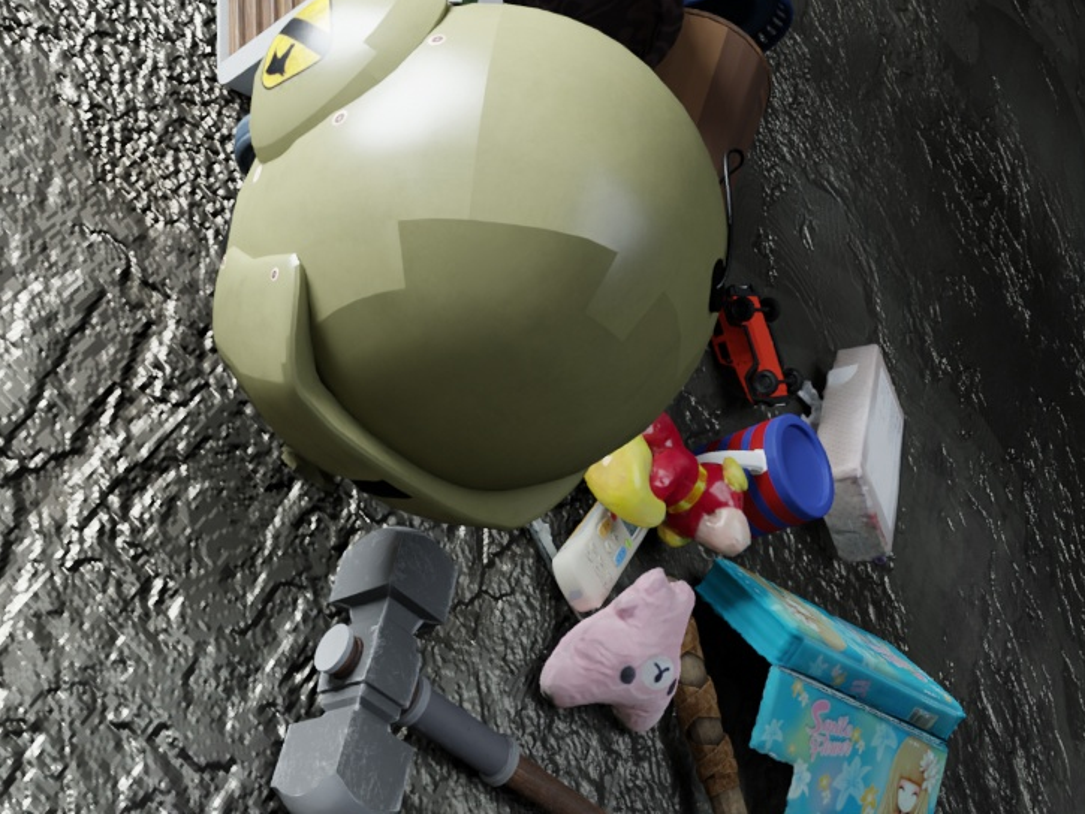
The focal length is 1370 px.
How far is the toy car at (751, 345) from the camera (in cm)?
106.1
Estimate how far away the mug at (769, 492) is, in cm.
95.9
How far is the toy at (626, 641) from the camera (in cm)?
79.4
